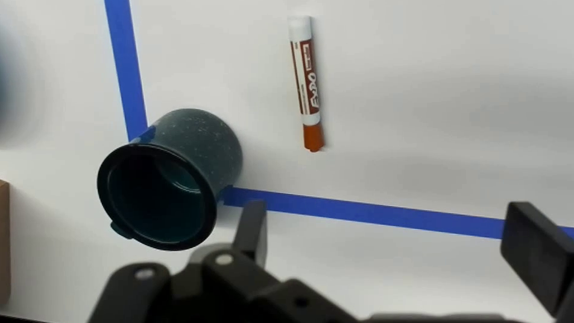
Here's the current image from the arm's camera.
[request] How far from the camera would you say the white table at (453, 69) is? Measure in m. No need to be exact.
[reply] 0.36
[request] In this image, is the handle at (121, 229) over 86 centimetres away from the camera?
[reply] No.
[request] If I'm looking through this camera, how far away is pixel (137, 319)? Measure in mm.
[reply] 92
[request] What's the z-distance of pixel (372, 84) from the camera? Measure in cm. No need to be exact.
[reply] 38
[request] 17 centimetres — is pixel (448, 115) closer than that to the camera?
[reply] No.
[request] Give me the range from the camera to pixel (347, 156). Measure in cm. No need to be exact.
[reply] 42
